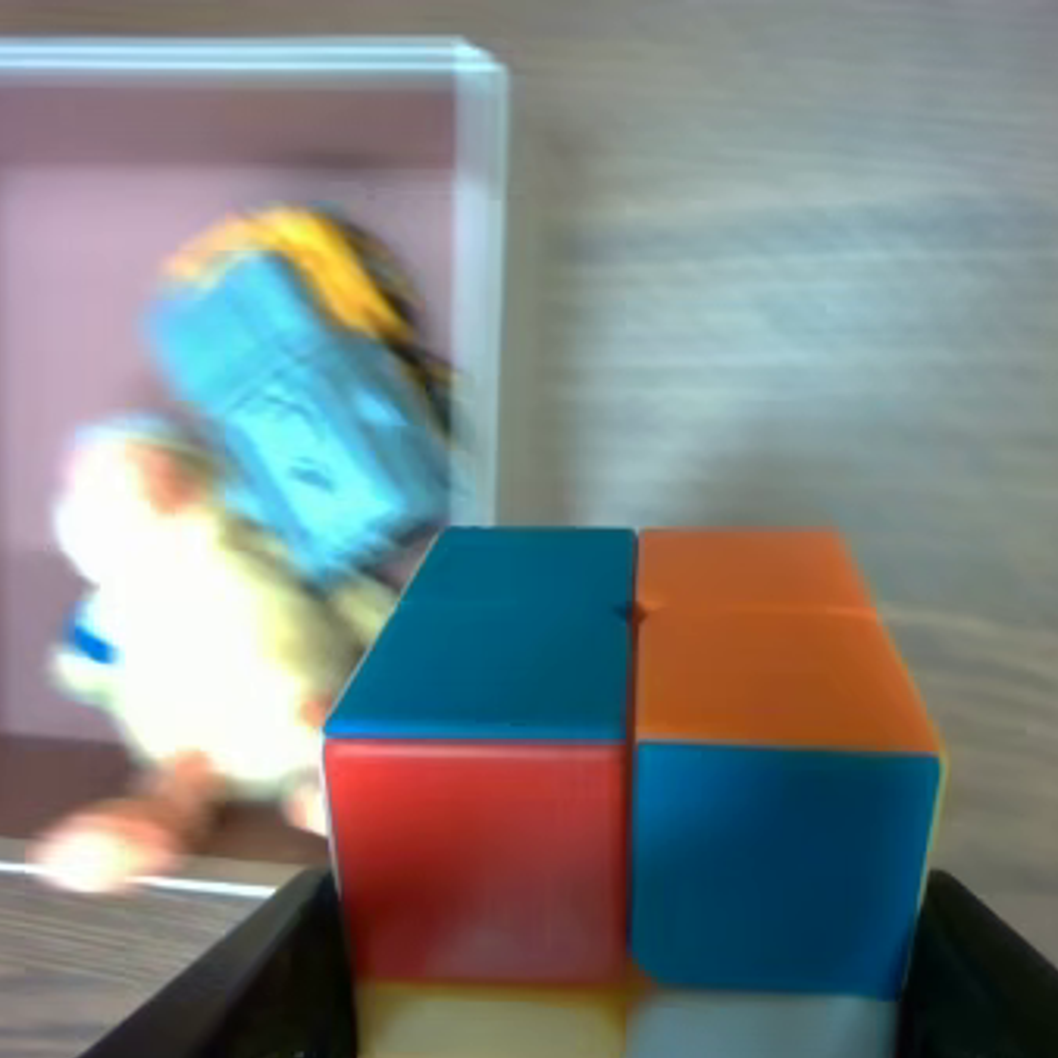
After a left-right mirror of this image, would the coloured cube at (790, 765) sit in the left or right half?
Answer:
Left.
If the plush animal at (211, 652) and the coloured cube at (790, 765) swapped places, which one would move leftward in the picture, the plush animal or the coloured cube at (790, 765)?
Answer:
The coloured cube.
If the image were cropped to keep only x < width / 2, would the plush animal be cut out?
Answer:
No.
